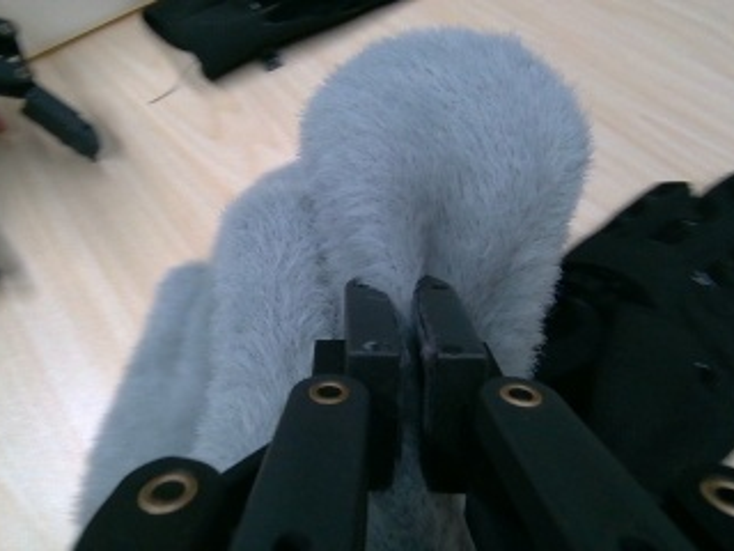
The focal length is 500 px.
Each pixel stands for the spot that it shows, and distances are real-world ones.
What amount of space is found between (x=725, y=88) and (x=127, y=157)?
32.9 centimetres

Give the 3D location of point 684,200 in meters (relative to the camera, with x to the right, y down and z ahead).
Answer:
(0.143, -0.034, 0.229)

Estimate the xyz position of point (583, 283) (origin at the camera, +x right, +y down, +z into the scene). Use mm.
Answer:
(90, 3, 211)

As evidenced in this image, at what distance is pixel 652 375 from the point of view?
187mm

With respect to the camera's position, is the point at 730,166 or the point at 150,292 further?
the point at 730,166

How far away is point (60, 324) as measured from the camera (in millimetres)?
222

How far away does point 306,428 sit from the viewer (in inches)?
2.45

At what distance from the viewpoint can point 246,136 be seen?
10.64 inches

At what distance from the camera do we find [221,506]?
0.054 meters

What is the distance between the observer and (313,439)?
0.060 metres

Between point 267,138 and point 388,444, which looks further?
point 267,138

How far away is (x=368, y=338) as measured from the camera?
8.0 centimetres

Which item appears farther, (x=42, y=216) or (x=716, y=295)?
(x=42, y=216)

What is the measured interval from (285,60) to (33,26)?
176 mm

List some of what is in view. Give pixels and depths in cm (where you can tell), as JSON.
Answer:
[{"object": "black glove", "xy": [686, 299], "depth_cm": 20.3}, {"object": "held mitten", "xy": [446, 161]}]

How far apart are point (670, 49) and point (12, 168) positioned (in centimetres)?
38.0

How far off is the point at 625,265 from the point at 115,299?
22.5cm

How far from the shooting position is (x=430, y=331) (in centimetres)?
8.3
